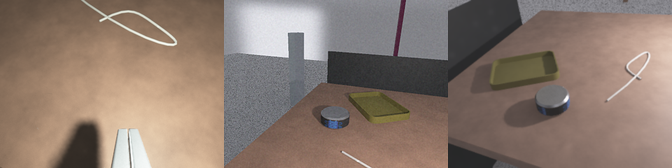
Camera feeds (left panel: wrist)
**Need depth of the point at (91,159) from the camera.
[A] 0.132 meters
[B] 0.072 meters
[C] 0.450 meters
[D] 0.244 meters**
D

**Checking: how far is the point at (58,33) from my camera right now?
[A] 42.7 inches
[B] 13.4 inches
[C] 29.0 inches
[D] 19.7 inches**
B

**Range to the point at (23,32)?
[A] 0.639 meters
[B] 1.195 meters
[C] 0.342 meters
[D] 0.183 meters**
C

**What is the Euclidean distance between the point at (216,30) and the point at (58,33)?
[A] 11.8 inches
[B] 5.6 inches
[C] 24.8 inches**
A

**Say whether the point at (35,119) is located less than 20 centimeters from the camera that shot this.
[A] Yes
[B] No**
B

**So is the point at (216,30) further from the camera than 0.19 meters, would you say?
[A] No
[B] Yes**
B

